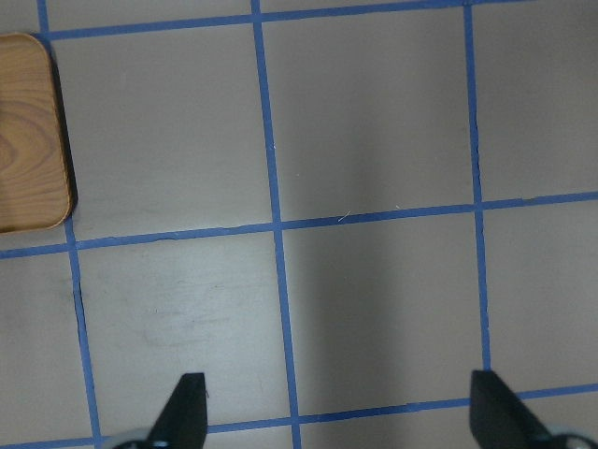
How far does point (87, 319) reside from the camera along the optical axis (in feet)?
1.680

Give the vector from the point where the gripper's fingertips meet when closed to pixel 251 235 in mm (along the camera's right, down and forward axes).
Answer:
(-72, -45, 350)

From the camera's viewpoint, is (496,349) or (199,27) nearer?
(199,27)

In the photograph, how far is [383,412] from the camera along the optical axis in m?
0.531

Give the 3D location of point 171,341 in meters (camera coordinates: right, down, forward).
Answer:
(-0.157, 0.141, 0.517)

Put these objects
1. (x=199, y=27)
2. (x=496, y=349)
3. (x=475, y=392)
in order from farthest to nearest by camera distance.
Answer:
(x=496, y=349), (x=199, y=27), (x=475, y=392)

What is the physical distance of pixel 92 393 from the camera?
1.701 ft

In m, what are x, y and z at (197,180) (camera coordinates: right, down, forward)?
(-0.123, -0.051, 0.504)

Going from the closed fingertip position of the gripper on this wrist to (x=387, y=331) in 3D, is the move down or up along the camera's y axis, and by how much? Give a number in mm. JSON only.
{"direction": "down", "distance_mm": 72}

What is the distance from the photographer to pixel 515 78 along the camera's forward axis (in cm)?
50.6

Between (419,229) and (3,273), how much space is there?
493 mm

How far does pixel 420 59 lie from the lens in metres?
0.502

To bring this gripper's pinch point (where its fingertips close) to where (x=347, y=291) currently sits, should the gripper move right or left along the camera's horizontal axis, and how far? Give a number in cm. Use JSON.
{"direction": "right", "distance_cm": 4.1}

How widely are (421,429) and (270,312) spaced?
23.8cm

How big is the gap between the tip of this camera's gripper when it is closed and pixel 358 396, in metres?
0.402

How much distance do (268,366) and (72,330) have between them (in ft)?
0.777

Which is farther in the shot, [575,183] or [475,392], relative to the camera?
[575,183]

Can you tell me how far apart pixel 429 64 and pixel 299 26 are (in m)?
0.156

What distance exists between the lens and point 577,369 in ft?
1.753

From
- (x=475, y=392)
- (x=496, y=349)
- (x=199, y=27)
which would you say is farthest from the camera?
(x=496, y=349)

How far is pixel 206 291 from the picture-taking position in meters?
0.514

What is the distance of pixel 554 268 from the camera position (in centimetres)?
52.4

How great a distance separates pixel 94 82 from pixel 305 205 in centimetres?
27.8

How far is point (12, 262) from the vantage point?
50.5cm

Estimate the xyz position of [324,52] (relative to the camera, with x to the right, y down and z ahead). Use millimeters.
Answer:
(25, -197, 498)

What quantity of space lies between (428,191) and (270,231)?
0.634 feet
